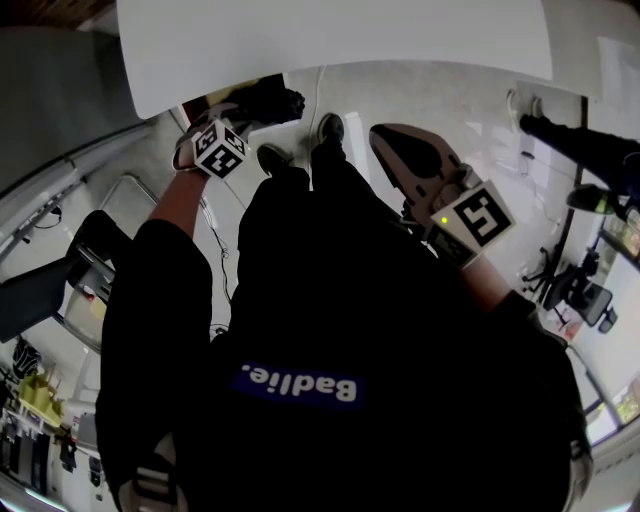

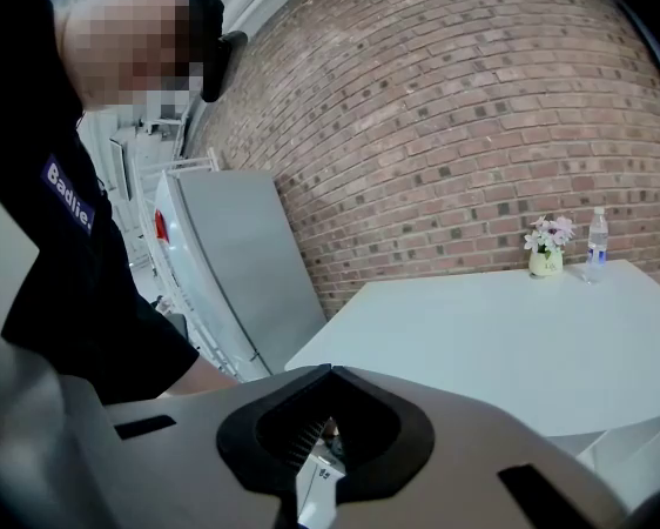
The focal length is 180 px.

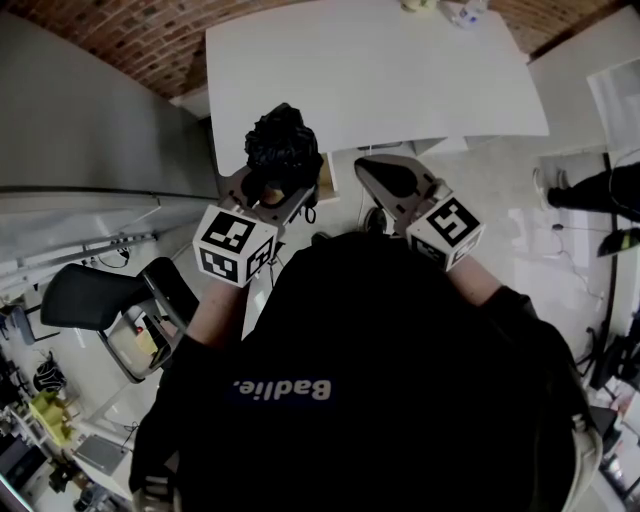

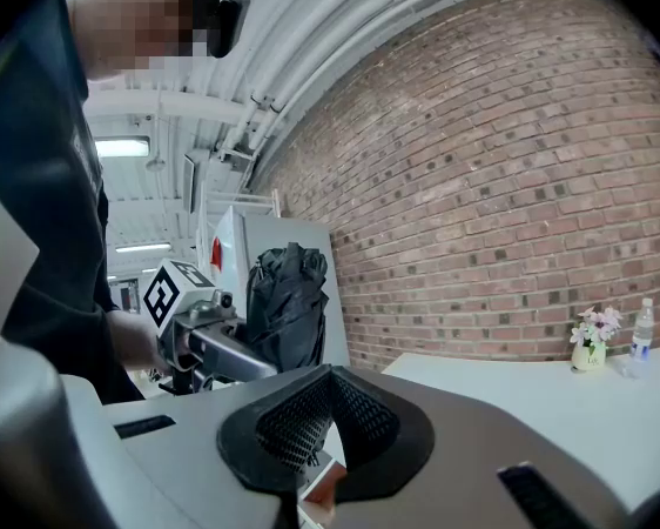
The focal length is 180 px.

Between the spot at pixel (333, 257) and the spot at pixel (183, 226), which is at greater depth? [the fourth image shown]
The spot at pixel (183, 226).
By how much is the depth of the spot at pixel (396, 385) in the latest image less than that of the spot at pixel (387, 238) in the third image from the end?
27.0 inches.
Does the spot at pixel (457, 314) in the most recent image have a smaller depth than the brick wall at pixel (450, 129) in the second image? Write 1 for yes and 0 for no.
0
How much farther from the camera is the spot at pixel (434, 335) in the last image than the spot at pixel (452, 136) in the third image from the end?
7.5 inches.
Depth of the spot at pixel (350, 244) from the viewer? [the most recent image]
38.8 inches.
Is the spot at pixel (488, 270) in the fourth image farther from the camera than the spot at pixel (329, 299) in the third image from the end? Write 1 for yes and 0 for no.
0
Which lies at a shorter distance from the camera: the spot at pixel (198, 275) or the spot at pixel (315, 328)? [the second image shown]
The spot at pixel (198, 275).
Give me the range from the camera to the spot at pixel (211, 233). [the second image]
24.5 inches.
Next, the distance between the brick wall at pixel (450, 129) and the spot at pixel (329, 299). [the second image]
40.6 inches.
